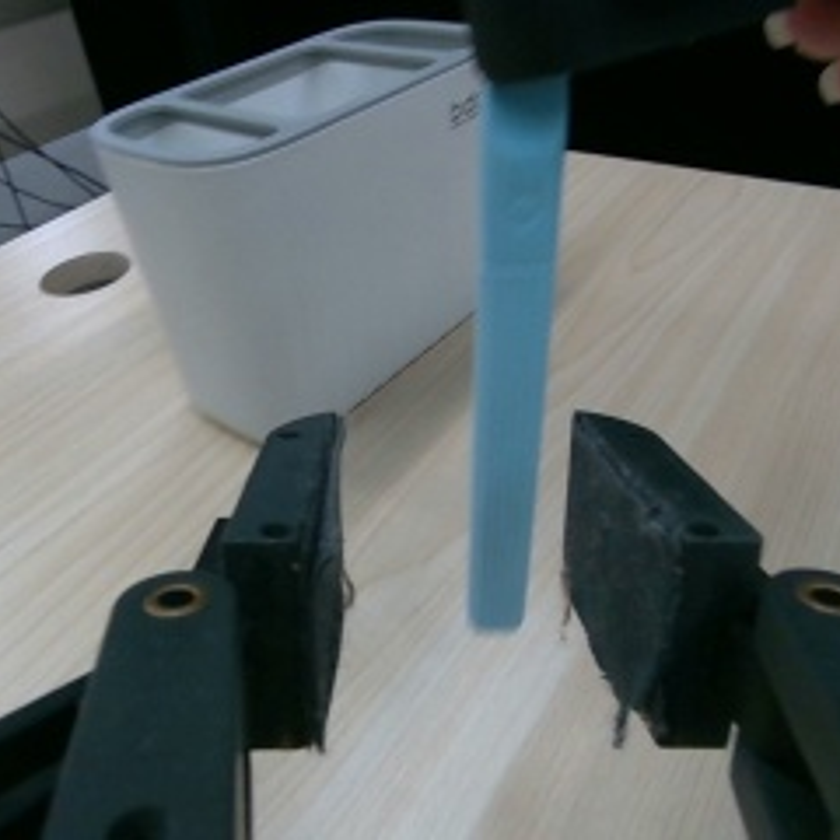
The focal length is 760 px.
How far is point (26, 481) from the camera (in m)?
0.286
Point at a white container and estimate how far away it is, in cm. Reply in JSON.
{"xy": [288, 169], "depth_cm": 22.0}
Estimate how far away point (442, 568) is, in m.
0.237
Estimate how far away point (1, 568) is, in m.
0.252
